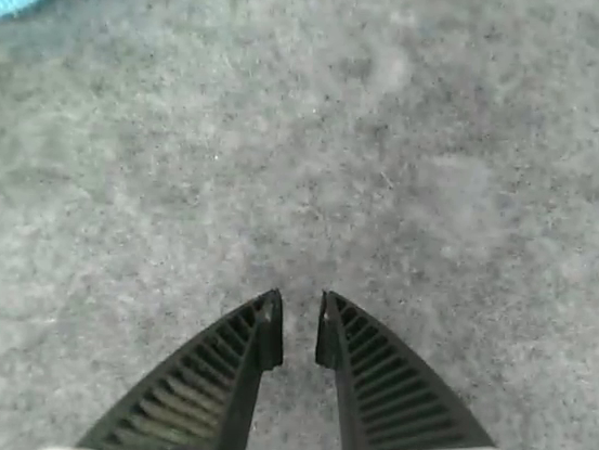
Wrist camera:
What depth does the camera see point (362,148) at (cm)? 14.1 cm
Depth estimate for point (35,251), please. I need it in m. 0.134 m
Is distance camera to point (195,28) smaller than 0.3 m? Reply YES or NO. YES
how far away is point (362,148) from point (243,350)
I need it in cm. 6.8 cm
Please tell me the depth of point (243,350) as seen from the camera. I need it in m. 0.106 m
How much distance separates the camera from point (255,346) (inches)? 4.3 in
